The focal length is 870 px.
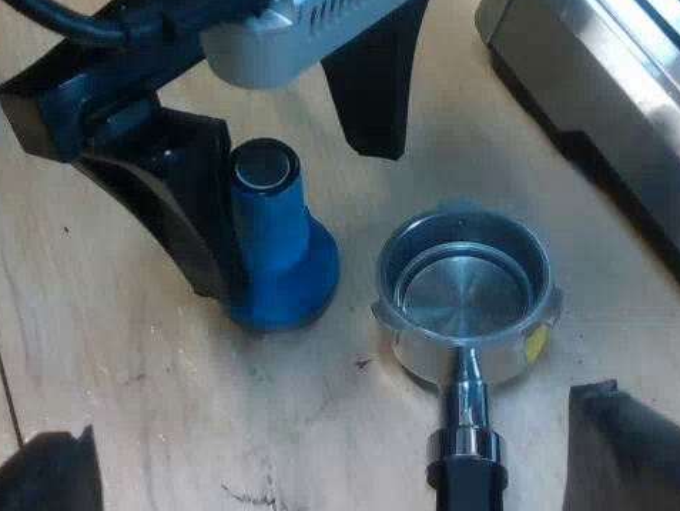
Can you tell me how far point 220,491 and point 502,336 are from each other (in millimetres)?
109

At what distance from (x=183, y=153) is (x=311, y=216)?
107mm

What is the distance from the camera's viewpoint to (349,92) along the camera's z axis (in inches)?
12.78

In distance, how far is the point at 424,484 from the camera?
0.297 m

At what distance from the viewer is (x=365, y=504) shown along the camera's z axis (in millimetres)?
293

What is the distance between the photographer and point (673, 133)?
0.312 m

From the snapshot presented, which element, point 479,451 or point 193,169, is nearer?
point 193,169

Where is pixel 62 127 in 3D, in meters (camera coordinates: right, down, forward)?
(-0.070, -0.032, 0.220)

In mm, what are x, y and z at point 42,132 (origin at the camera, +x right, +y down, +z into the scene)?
(-75, -31, 220)

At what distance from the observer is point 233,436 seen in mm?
306

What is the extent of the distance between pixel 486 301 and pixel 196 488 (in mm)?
121

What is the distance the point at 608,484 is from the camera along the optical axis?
0.101m

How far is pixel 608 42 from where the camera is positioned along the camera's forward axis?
33.3 cm

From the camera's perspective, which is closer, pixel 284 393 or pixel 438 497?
pixel 438 497

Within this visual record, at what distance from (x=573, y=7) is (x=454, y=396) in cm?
15.9

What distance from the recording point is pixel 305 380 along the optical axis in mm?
318

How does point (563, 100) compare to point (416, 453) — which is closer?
point (416, 453)

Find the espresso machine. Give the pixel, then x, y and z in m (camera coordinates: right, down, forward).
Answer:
(642,49), at (0.112, -0.076, 0.330)
